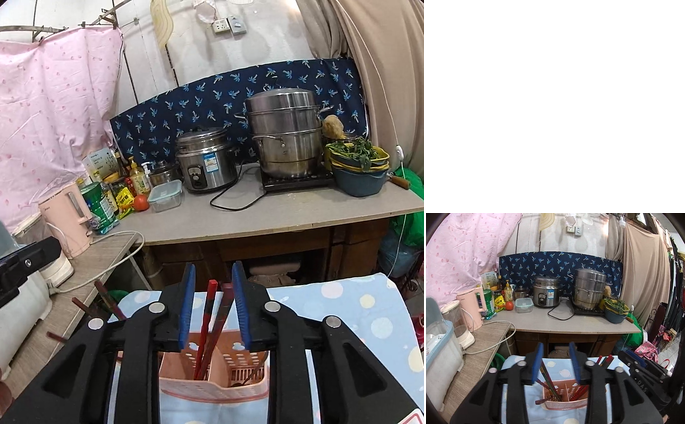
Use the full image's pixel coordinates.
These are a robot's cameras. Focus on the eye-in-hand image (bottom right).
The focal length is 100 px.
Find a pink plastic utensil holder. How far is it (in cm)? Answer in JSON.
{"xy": [565, 396], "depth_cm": 23.1}
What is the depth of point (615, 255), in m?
0.855
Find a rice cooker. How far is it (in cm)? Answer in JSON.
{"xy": [546, 292], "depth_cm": 79.2}
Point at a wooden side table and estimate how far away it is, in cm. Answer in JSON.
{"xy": [479, 346], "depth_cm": 37.6}
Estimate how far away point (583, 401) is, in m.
0.180
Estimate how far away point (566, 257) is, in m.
0.893
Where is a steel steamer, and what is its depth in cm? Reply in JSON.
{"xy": [589, 289], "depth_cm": 70.5}
